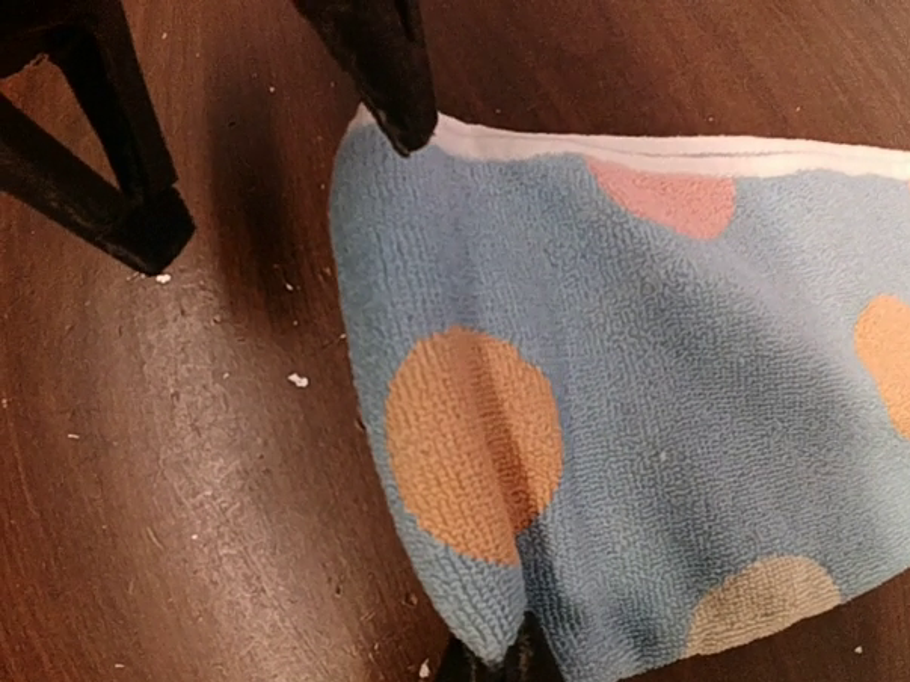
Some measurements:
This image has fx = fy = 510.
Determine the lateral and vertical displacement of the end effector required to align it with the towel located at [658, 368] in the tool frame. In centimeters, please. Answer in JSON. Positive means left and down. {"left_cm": -3.7, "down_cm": -3.9}
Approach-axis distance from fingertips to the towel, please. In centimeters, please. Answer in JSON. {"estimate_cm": 4.2}
